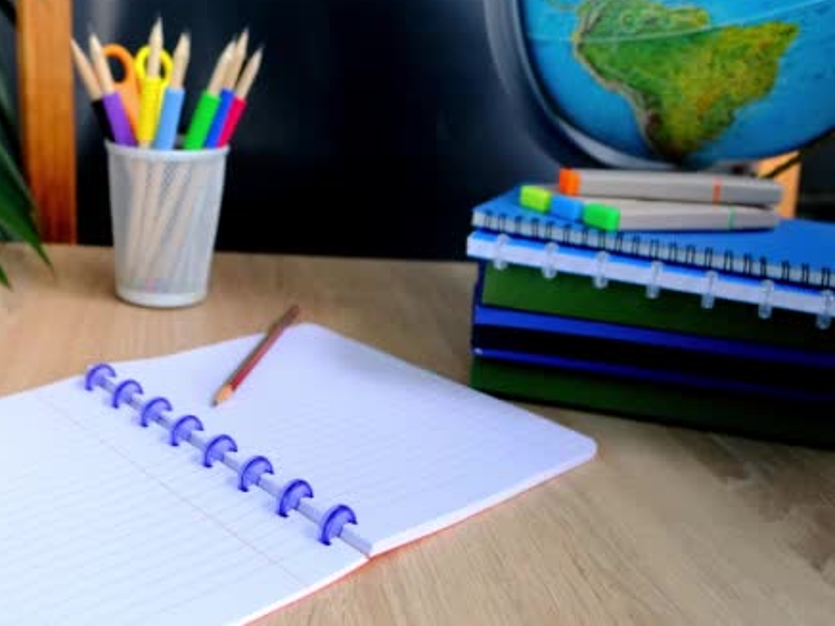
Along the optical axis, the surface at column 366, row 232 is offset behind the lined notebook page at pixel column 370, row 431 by 32.2 cm.
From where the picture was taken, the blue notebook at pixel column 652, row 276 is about 84.1 cm away.
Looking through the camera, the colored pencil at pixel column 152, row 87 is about 97.8 cm away.
